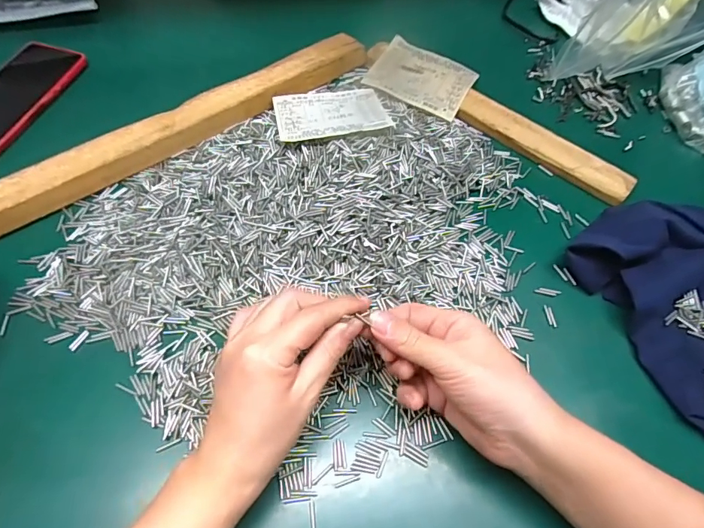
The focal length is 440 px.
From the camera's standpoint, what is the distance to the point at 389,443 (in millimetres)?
311

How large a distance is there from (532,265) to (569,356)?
8.3 cm

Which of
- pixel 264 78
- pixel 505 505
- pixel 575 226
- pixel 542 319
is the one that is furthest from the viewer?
pixel 264 78

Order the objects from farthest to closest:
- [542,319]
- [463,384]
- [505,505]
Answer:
[542,319] → [505,505] → [463,384]

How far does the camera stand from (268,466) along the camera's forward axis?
0.811 ft

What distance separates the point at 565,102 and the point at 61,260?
0.53m

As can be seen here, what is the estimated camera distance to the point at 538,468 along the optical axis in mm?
250

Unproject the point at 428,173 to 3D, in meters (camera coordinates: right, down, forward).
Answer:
(0.073, -0.087, 0.424)

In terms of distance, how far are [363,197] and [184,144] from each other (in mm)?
190

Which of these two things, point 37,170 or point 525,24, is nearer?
point 37,170

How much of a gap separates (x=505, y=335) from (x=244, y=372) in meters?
0.21

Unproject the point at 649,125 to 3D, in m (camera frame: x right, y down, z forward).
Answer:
(0.325, -0.151, 0.482)

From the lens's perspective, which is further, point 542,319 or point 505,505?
point 542,319

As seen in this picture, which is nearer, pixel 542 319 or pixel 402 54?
pixel 542 319

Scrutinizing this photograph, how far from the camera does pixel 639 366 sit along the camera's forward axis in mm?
339

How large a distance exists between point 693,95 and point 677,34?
2.63 inches

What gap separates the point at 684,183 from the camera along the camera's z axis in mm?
451

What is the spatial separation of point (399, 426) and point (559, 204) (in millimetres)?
260

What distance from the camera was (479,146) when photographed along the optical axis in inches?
17.81

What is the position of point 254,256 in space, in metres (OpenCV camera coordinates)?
(-0.083, -0.007, 0.375)

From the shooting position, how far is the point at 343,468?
302mm

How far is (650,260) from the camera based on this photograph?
1.167 feet

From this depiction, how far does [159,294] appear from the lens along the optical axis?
1.164 feet
